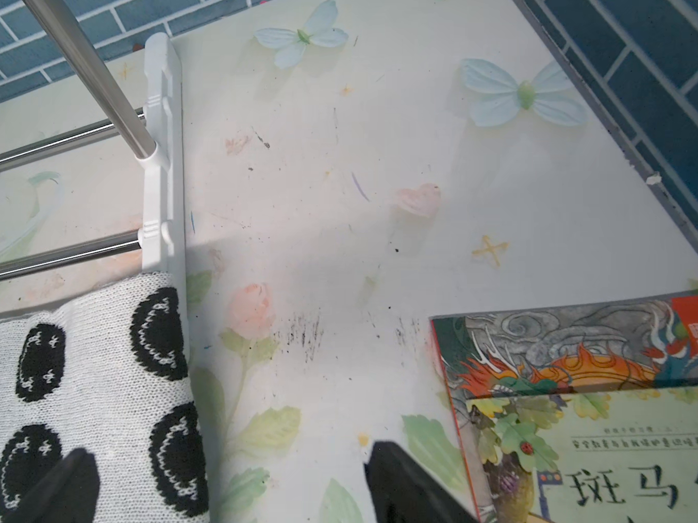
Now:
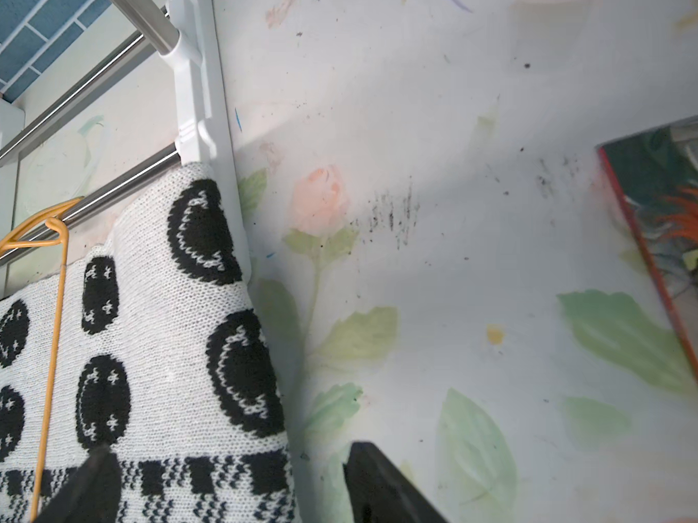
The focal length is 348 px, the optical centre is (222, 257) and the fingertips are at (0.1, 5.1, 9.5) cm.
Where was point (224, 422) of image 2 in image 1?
[158, 502]
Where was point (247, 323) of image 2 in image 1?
[189, 414]
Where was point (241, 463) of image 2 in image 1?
out of view
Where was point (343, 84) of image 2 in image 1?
[279, 221]
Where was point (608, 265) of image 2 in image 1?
[429, 399]
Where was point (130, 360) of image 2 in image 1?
[67, 433]
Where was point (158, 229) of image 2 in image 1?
[121, 321]
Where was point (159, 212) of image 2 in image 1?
[125, 307]
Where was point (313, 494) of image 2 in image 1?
out of view
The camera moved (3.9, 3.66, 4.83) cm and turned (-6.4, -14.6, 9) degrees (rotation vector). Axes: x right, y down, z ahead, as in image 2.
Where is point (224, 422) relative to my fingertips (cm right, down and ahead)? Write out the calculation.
Match in image 1: (158, 502)
Lens distortion: small
With the camera's turn undone = (158, 502) rotated by (6.4, 14.6, -9) degrees = (282, 448)
Parallax in x = 282 - 224 = 58 px
Pixels from centre = 282 - 222 = 60 px
Depth = (focal length * move right - pixels from centre * move ahead) / parallax = (348 * 3.9 - 60 * 4.83) / 58 = (1357.2 - 289.8) / 58 = 1067.4 / 58 = 18.4 cm
Right of the camera ~ 0.1 cm
Down from the camera ~ 8.1 cm
Offset = (right, down, depth) - fingertips = (0.1, 8.1, 18.4) - (0.1, 5.1, 9.5) = (0.0, 3.0, 8.9) cm
Between the fingers? no
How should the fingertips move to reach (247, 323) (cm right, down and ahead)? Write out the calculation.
Match in image 1: (189, 414)
Lens distortion: small
With the camera's turn undone = (189, 414) rotated by (6.4, 14.6, -9) degrees = (299, 368)
Parallax in x = 299 - 247 = 52 px
Pixels from centre = 299 - 222 = 77 px
Depth = (focal length * move right - pixels from centre * move ahead) / parallax = (348 * 3.9 - 77 * 4.83) / 52 = (1357.2 - 371.91) / 52 = 985.29 / 52 = 18.9 cm
Right of the camera ~ 1.4 cm
Down from the camera ~ 3.3 cm
Offset = (right, down, depth) - fingertips = (1.4, 3.3, 18.9) - (0.1, 5.1, 9.5) = (1.3, -1.8, 9.4) cm
Between the fingers? no
